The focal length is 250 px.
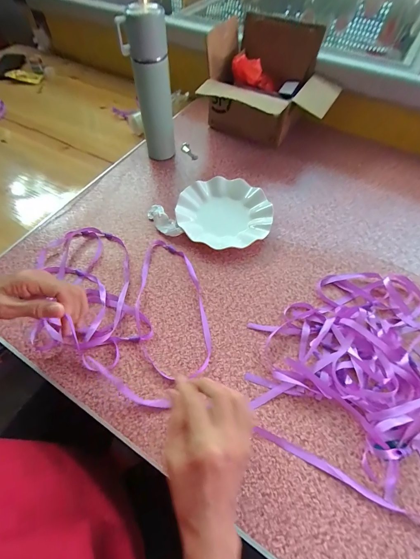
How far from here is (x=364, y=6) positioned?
1.28 metres

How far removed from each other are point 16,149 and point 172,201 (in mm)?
481

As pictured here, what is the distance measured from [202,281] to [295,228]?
21.7 cm

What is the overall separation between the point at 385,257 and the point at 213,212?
32.3 cm

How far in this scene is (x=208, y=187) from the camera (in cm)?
53.2

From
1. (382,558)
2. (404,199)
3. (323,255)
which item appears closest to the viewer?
(382,558)

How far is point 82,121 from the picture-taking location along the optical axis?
741mm

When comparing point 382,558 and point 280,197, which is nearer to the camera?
point 382,558

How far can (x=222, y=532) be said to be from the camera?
21.3 centimetres

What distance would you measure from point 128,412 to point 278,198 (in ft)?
1.58

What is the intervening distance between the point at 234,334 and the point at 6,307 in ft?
0.97

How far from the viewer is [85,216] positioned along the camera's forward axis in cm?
50.6

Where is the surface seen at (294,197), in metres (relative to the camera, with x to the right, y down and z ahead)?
(0.176, -0.171, 0.551)

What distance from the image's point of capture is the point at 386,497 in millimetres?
290

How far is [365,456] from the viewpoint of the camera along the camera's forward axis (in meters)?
0.31

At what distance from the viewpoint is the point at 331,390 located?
0.34 meters

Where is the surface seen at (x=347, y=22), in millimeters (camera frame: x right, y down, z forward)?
(671, -1260, 1346)

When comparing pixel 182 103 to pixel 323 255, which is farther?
pixel 182 103

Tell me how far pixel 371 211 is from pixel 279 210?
7.23 inches

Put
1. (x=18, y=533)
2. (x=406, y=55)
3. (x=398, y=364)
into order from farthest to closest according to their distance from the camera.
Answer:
(x=406, y=55), (x=398, y=364), (x=18, y=533)

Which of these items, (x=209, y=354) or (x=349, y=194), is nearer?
(x=209, y=354)

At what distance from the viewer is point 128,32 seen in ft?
1.34

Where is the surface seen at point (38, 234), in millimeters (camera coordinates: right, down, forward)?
(-337, -88, 478)
